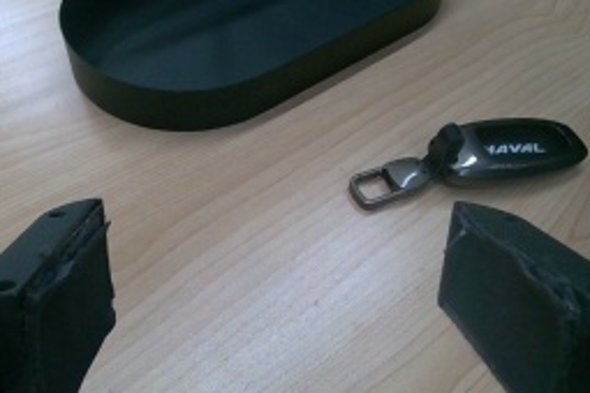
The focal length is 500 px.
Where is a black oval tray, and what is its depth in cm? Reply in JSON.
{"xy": [202, 38], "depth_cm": 33.8}
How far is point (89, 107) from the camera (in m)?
0.30
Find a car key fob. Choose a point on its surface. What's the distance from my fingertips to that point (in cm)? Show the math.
Where the fingertips would meet: at (267, 218), depth ≈ 10.8 cm
Car key fob: at (482, 153), depth ≈ 26.1 cm
Forward = object depth − fingertip depth = 26.1 − 10.8 = 15.3 cm
Right of the fingertips ≈ 11.9 cm
Down from the fingertips ≈ -4.1 cm
Straight-line distance = √(forward² + right² + down²) = √(15.3² + 11.9² + (-4.1)²) = 19.8 cm
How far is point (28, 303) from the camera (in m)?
0.07
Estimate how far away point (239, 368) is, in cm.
21.1
